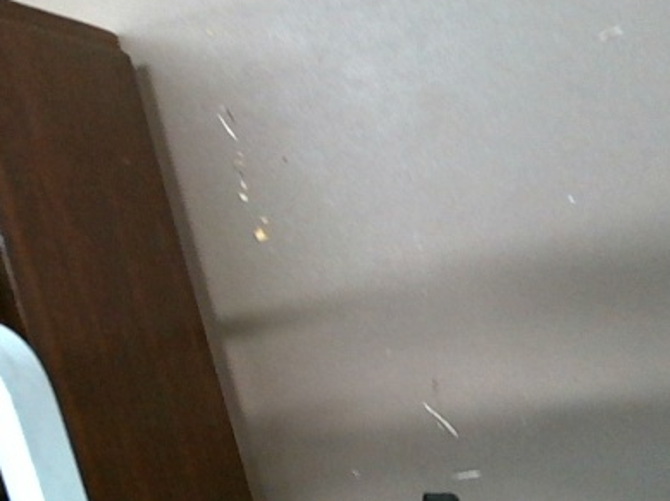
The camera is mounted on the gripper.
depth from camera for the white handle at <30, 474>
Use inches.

Depth: 4.7 in.

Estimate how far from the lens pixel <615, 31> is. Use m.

I'd estimate 0.230 m.

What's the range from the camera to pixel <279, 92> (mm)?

Around 257 mm.

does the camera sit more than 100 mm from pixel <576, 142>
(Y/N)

Y

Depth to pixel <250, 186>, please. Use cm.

Around 26.5 cm.

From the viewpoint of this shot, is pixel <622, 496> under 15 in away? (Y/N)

Y

